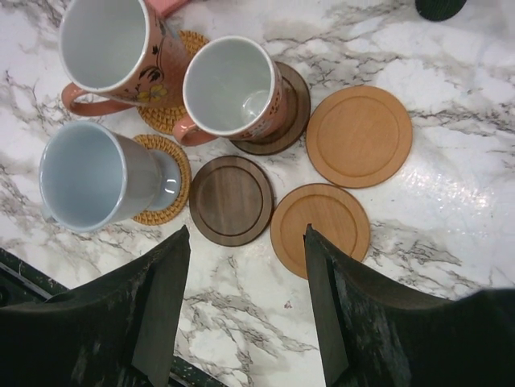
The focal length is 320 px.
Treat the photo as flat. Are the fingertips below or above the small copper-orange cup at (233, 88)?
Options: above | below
below
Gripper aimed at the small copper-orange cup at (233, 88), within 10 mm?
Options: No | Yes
No
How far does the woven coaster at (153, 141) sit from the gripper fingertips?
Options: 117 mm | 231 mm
231 mm
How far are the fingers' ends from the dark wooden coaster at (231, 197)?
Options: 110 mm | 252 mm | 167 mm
167 mm
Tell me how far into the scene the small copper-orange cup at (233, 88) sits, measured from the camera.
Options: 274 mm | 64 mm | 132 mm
274 mm
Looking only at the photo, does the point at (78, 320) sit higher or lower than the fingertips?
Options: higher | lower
lower
